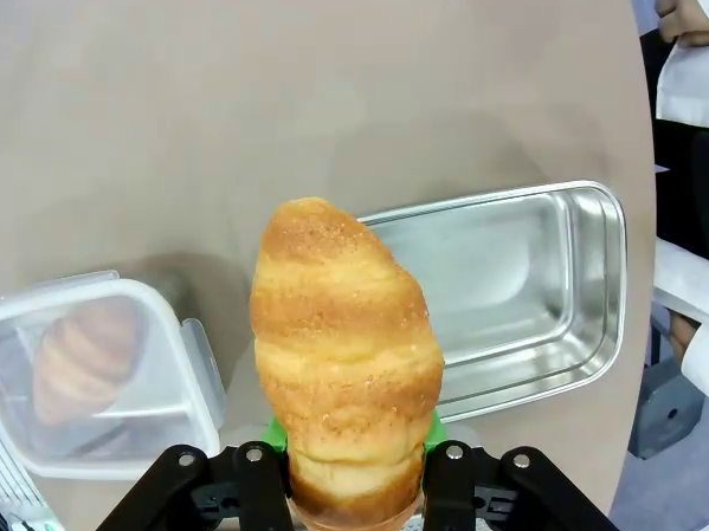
Given pixel (252, 34) and the golden-brown ridged bread roll located at (342, 367), the farther one from the lens is pixel (252, 34).
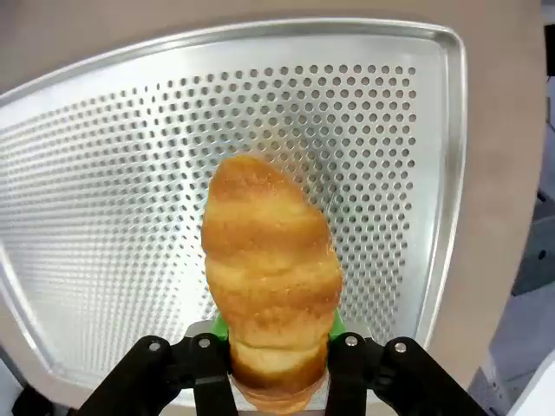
Given the tray located at (390, 130) and the bread located at (270, 251), the farther one from the lens is the tray.
